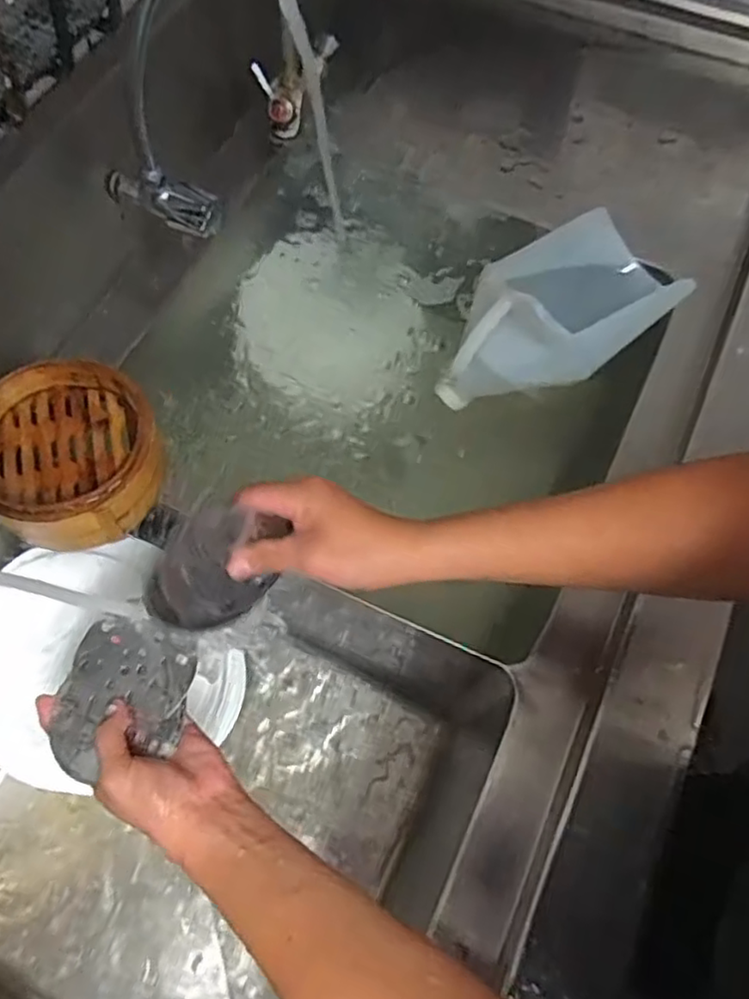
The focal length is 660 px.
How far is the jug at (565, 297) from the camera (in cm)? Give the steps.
Edge pixels: (441, 400), (629, 249)
Real size ≈ 24.8 cm
Size in the image = √((629 − 441)² + (400 − 249)²) = 241 px
Depth = focal length × real size ÷ size in the image = 660 × 24.8 ÷ 241 = 67.9 cm
